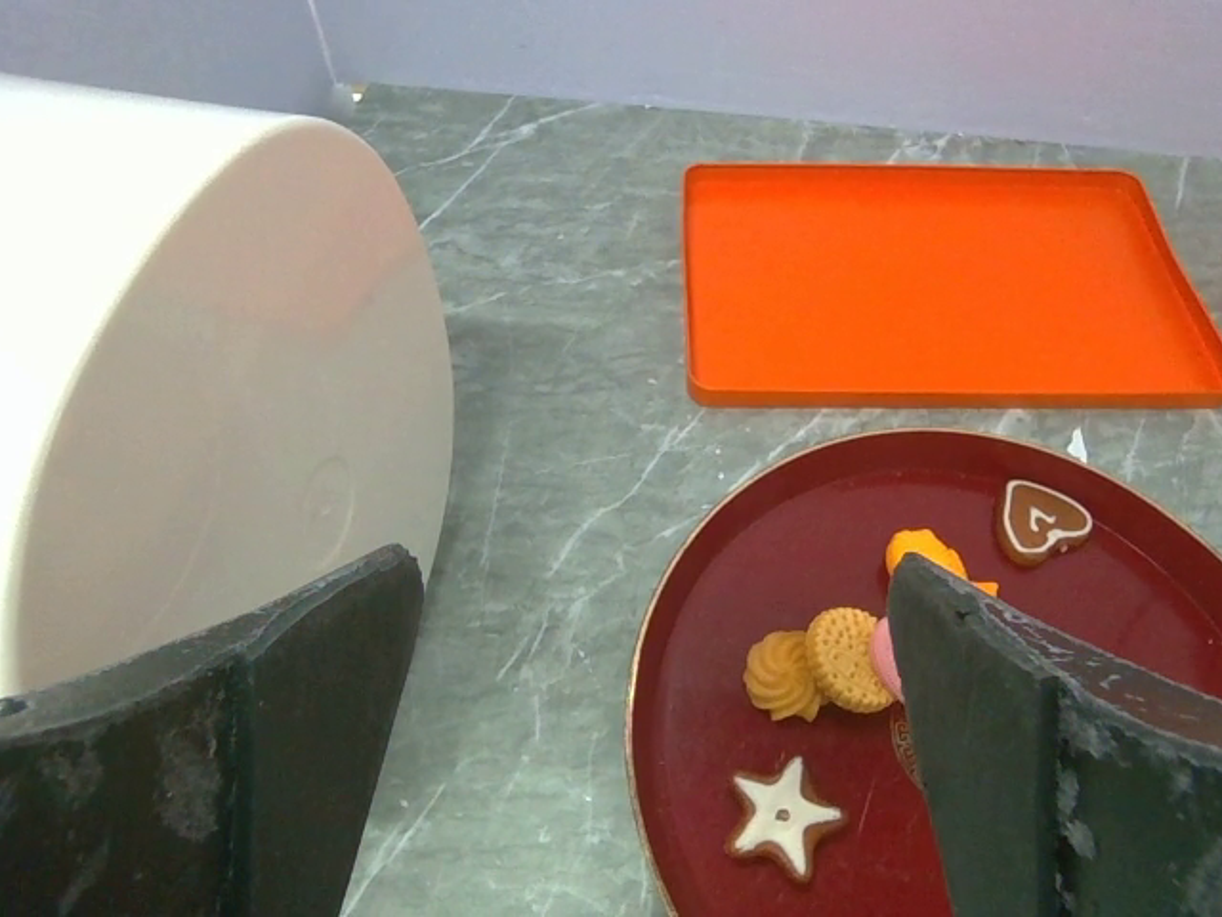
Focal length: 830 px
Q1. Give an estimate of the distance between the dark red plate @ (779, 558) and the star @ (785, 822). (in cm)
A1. 12.5 centimetres

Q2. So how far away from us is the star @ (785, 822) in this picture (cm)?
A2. 33.1 centimetres

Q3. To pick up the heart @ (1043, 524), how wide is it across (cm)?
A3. 4.3 centimetres

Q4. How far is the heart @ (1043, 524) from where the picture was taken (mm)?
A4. 413 millimetres

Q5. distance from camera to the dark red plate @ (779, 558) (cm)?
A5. 41.0 centimetres

